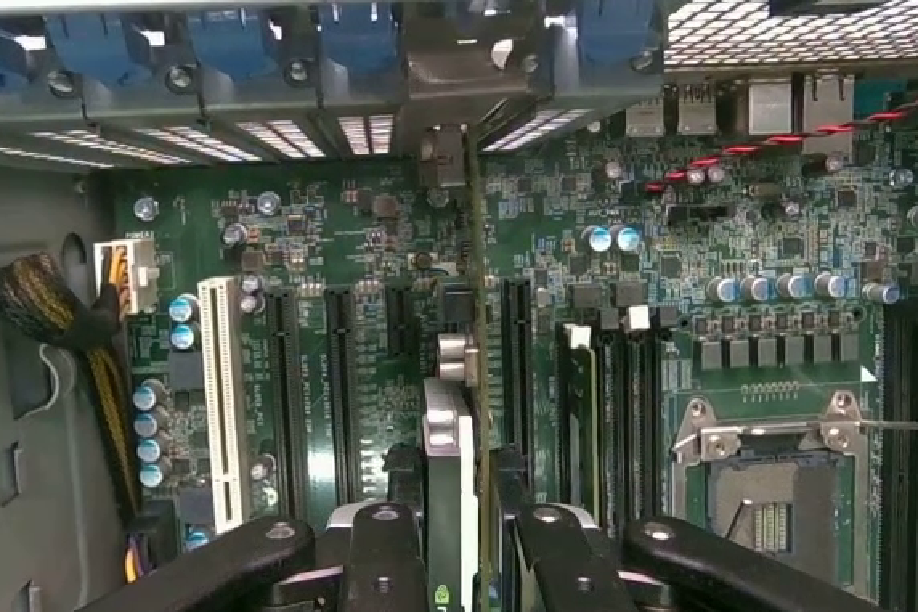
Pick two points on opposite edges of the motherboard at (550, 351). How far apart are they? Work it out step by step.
Physical span: about 28.1 cm
Edges: (129, 343), (887, 359)
Span in the image = sqrt((887 - 129)^2 + (359 - 343)^2) = 758 px
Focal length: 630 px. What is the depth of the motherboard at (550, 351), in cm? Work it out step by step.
Depth = focal length * physical span / span in the image = 630 * 28.1 / 758 = 23.4 cm
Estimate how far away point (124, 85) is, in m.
0.109
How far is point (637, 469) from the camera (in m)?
0.233
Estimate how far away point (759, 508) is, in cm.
23.7
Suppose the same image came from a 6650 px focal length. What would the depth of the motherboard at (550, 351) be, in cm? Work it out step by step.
Depth = focal length * physical span / span in the image = 6650 * 28.1 / 758 = 246.5 cm
